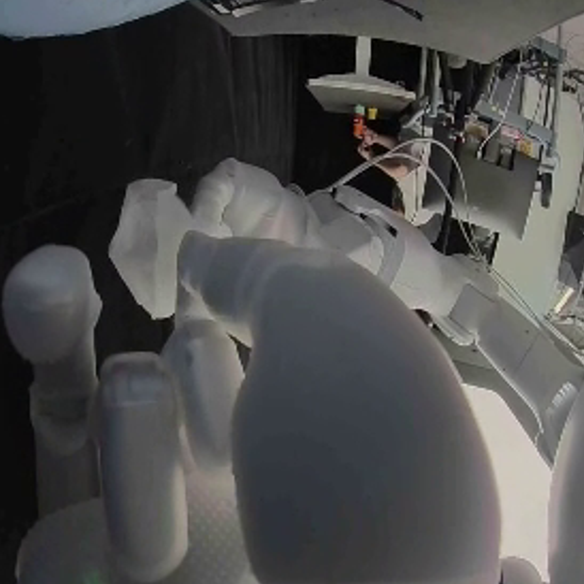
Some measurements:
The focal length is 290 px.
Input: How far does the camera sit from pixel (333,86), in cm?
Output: Its depth is about 147.8 centimetres.
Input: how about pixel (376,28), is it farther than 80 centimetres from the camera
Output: No.
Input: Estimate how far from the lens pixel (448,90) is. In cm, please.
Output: 67.1 centimetres, roughly.
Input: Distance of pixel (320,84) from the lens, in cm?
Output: It's about 147.7 centimetres away.
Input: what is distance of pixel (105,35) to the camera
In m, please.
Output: Estimated at 0.556 metres.
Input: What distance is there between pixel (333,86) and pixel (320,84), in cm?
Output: It's about 7.1 centimetres.
